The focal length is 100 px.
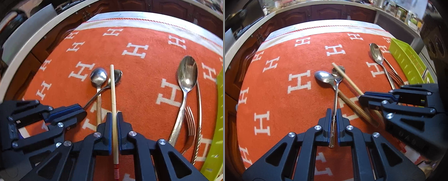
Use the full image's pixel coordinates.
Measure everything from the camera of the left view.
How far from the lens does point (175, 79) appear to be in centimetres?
13.4

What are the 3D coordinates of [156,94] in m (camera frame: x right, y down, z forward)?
(0.067, 0.006, 0.132)

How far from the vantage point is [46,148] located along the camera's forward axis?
0.202 ft

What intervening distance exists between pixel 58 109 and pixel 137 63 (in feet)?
0.493

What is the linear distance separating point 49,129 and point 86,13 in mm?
662

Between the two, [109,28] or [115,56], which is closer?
[115,56]

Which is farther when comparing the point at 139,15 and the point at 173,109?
the point at 139,15

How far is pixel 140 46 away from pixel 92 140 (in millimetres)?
198

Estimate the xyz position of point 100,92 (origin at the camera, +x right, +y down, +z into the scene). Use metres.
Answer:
(-0.018, 0.003, 0.153)

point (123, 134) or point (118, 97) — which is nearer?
point (123, 134)

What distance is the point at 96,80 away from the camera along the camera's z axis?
6.11 inches

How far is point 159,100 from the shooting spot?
12.7cm

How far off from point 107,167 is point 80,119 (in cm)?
8.2

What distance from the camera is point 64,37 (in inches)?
16.32

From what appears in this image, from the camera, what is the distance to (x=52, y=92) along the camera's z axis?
18.6cm

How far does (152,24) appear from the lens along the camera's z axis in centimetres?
23.1

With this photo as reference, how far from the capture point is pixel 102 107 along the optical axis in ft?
0.471
